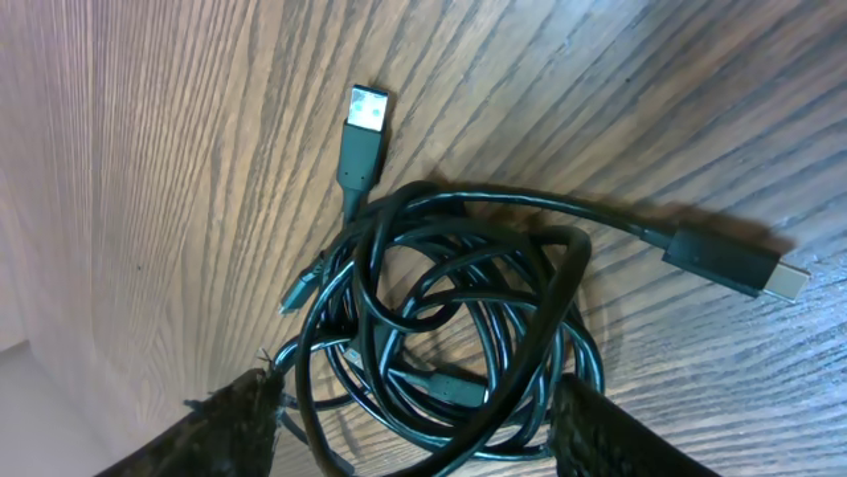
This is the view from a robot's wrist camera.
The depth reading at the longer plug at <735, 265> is 4.1 inches.
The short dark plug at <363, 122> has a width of 0.6 inches.
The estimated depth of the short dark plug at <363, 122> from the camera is 5.7 inches.
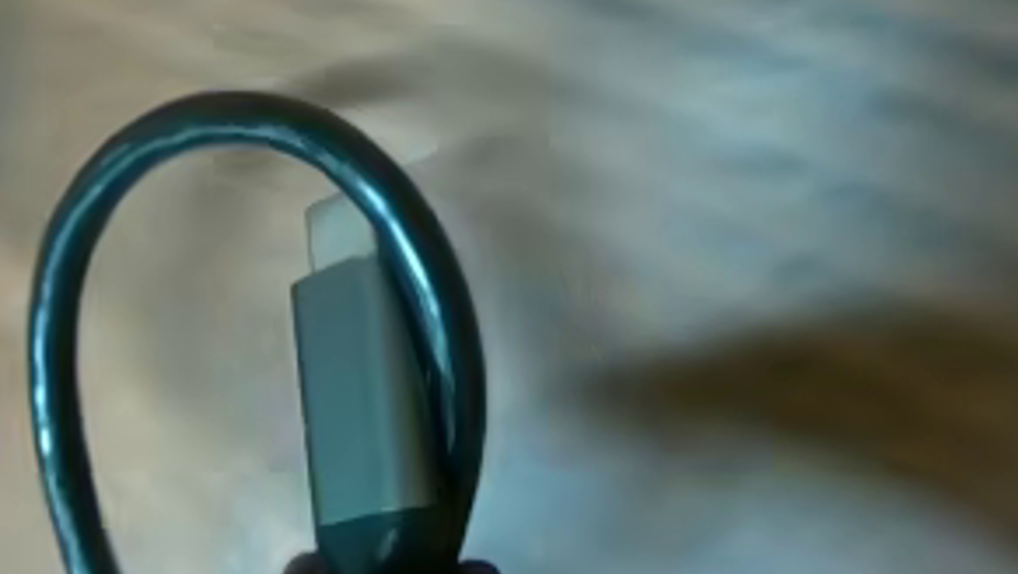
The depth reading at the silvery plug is 3.5 inches.
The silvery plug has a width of 0.4 inches.
